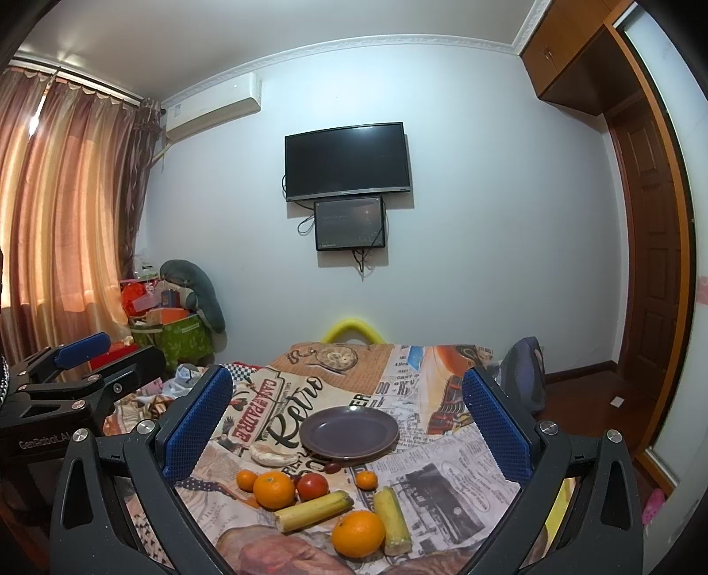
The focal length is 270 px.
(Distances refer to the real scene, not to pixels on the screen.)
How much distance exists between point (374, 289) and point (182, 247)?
1406mm

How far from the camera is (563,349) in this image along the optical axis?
141.5 centimetres

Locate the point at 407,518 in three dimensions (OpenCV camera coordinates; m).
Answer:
(0.085, 0.311, 0.277)

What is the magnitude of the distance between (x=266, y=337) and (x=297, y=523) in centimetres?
152.8

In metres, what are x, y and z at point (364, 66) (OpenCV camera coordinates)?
(0.128, -1.530, 1.374)

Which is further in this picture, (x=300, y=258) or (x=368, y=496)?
(x=300, y=258)

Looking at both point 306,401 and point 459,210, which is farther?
point 459,210

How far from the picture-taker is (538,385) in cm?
120.7

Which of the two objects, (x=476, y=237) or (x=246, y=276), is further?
(x=246, y=276)

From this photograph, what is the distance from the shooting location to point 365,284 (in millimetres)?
1572

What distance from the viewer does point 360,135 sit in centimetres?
139.2

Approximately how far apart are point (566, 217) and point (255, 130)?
214.5 centimetres

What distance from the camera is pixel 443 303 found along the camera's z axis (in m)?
1.514

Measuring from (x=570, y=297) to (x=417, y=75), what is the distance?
177.4 centimetres

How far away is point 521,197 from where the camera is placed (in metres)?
1.346

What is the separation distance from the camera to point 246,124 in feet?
5.109

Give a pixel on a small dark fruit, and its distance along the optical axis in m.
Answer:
(332, 465), 0.399 m

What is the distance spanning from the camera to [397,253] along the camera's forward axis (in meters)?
1.520
